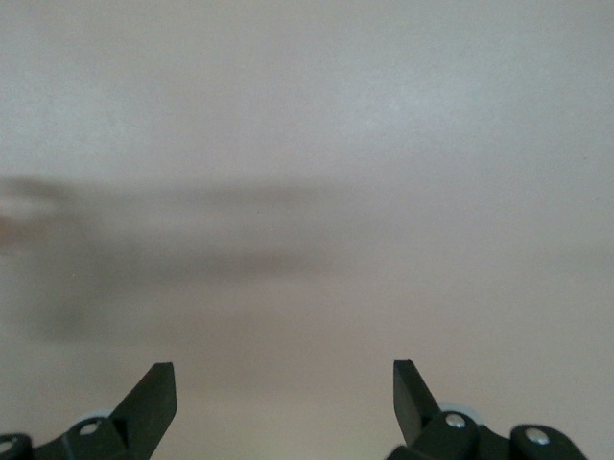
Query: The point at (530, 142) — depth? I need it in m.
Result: 0.467 m
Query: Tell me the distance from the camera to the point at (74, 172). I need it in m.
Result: 0.525 m
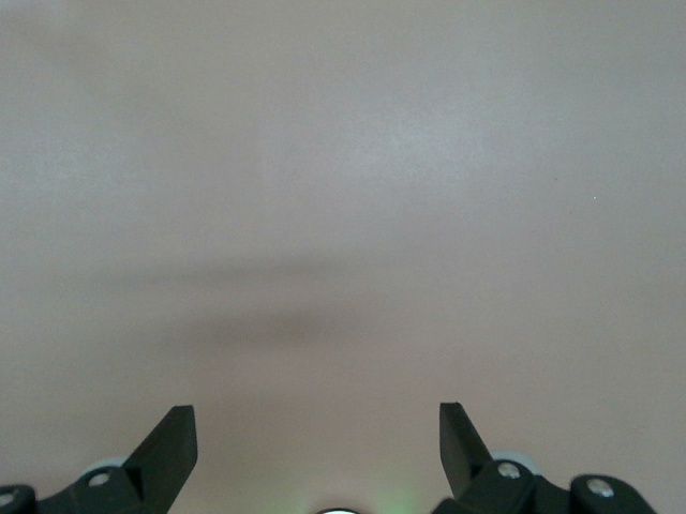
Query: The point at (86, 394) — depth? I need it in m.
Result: 0.704 m
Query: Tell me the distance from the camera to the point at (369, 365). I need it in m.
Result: 0.680 m
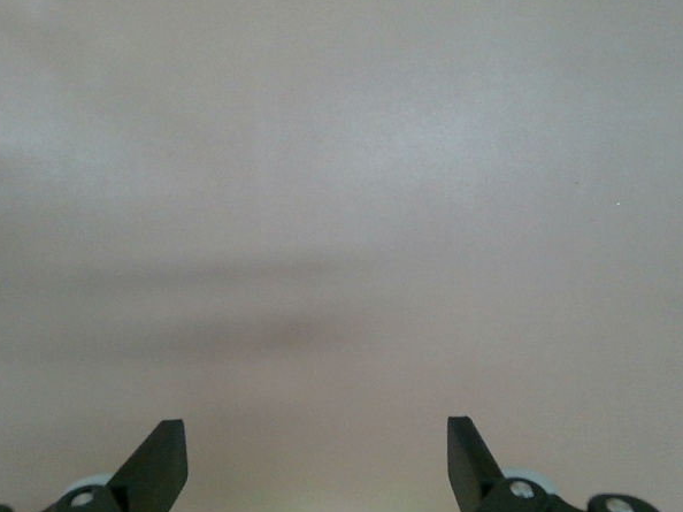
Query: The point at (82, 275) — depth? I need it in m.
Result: 0.661 m
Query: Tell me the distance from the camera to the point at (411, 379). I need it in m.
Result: 0.665 m
